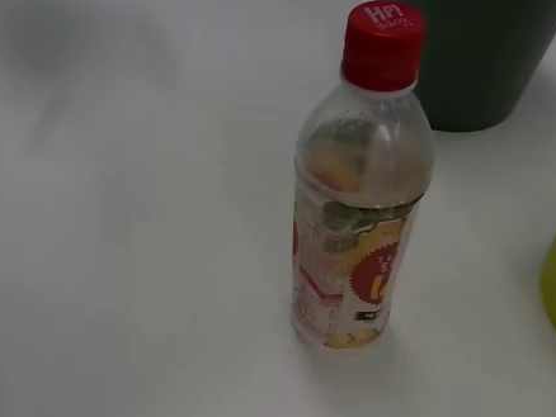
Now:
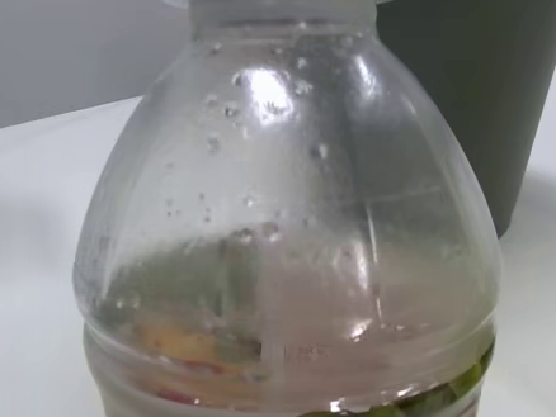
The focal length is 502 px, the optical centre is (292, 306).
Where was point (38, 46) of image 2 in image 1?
out of view
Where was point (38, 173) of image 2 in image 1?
out of view
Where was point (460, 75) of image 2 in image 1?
[497, 1]
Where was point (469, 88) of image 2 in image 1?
[501, 11]
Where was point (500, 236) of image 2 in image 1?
[501, 119]
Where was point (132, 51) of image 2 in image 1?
out of view
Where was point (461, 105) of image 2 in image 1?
[492, 22]
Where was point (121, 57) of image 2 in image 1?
out of view
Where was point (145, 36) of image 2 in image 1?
out of view
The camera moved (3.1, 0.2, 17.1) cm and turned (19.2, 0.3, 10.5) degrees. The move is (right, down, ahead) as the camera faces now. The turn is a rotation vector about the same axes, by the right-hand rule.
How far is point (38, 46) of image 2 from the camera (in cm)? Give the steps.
Same point in image 1: out of view, so can't triangulate
Depth by eye ≈ 76.9 cm
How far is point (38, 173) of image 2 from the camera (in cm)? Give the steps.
Same point in image 1: out of view, so can't triangulate
Depth by eye ≈ 57.4 cm
